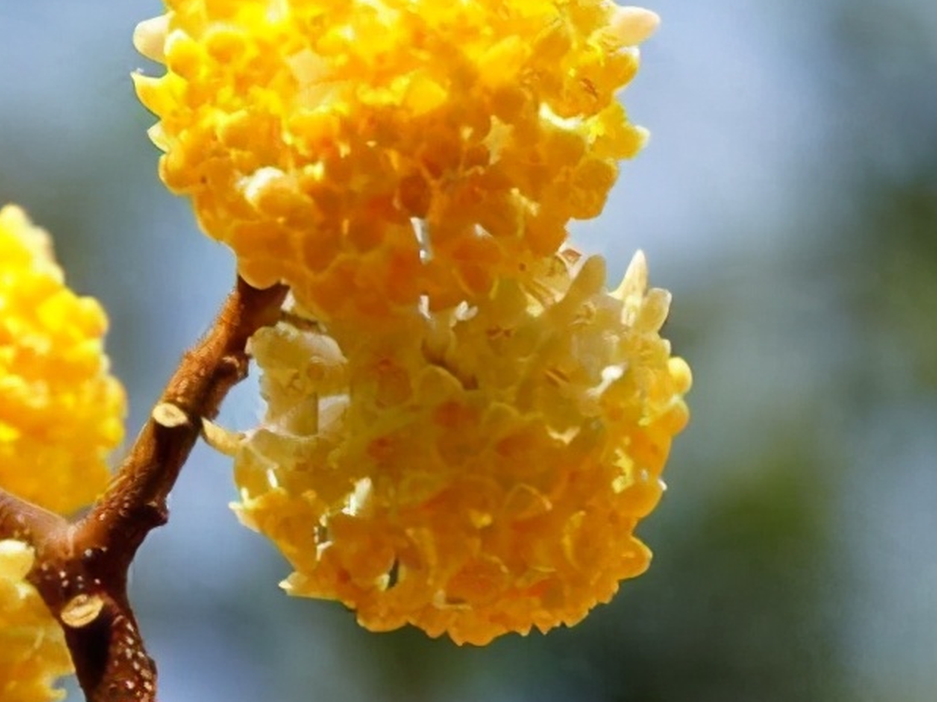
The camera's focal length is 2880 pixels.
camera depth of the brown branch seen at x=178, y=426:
10.0 inches
